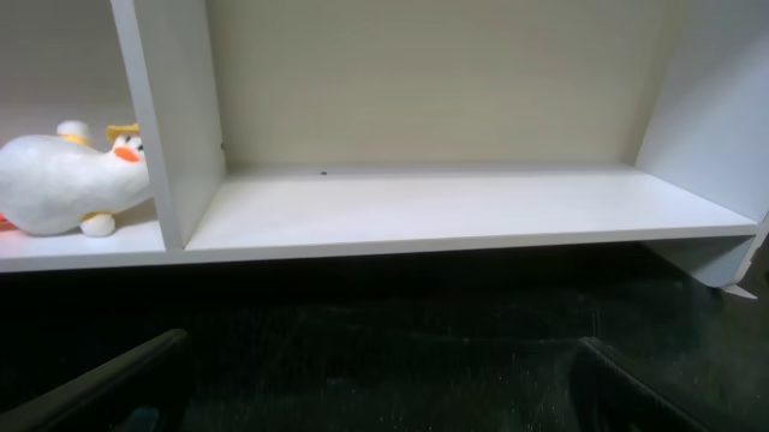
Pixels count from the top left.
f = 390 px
Bucketing x into two bins where bin 0 is the left half, which does the white duck fall in, column 1 or column 0?
Answer:
column 0
Relative to the white duck, does the gripper go toward or away from it when sliding slightly left in the camera's view?
Answer:
toward
